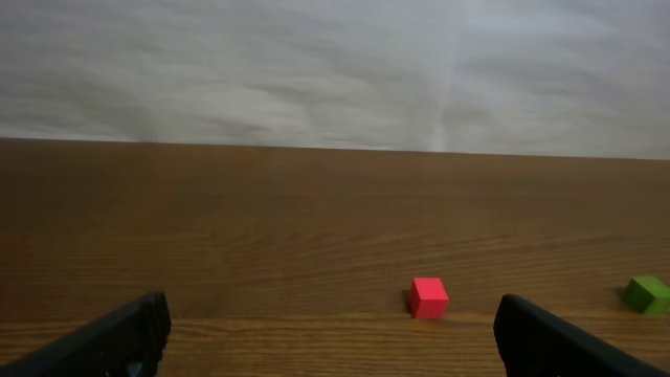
### I need to line up with the green cube seen at (645, 297). How far sideways?
It comes to 303 millimeters to the right.

### how far forward must the claw go to be level with the green cube seen at (645, 297)
Estimated 200 millimeters.

### In this image, how far are the gripper's fingertips from the small red cube seen at (429, 298)?
Close to 237 millimeters.

